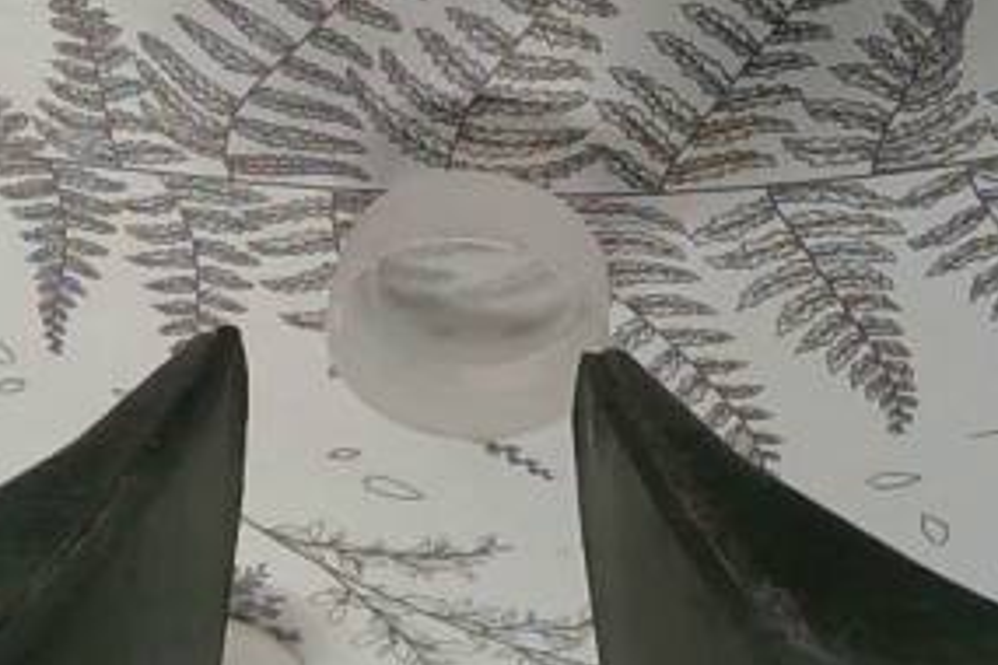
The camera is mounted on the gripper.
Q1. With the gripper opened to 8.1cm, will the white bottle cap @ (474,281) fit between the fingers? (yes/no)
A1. Yes.

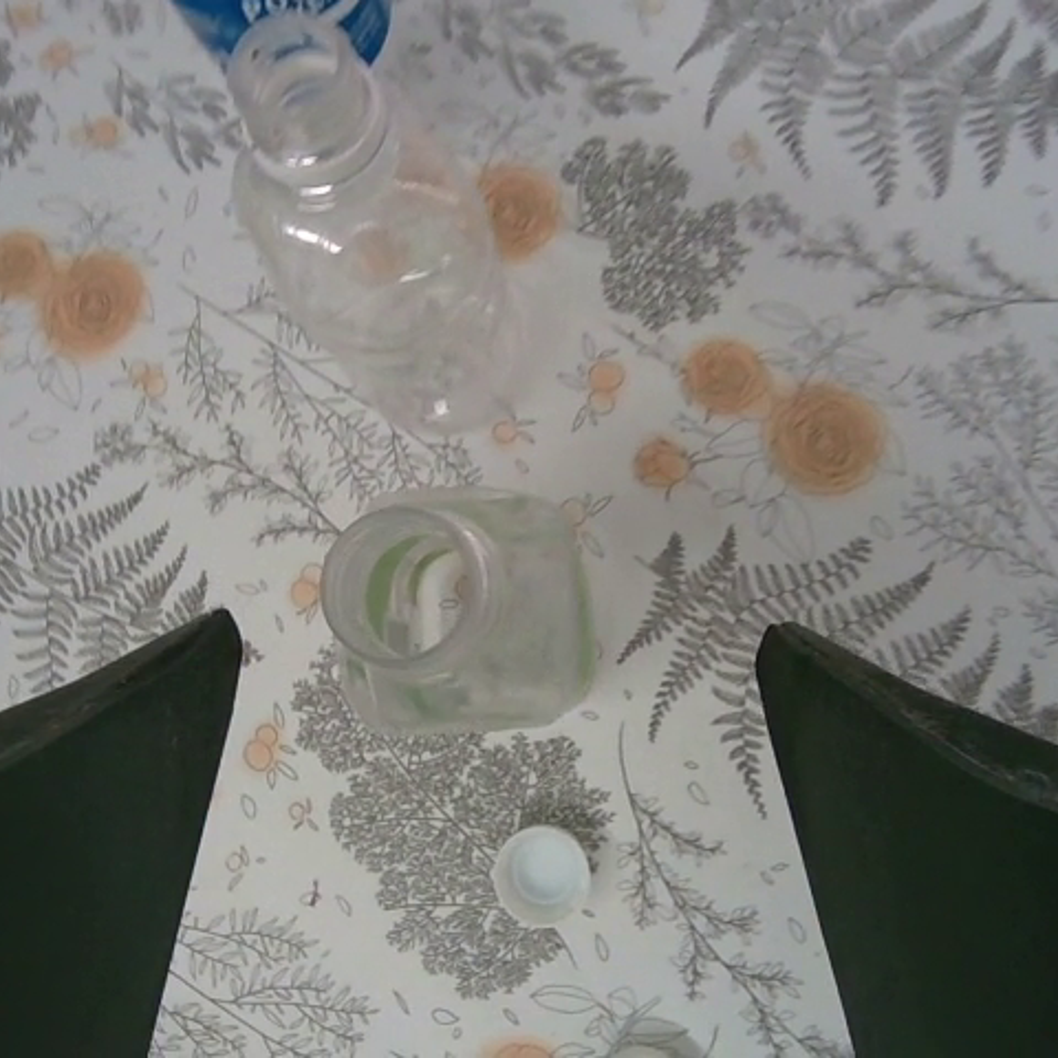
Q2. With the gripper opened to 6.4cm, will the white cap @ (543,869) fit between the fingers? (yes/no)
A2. Yes.

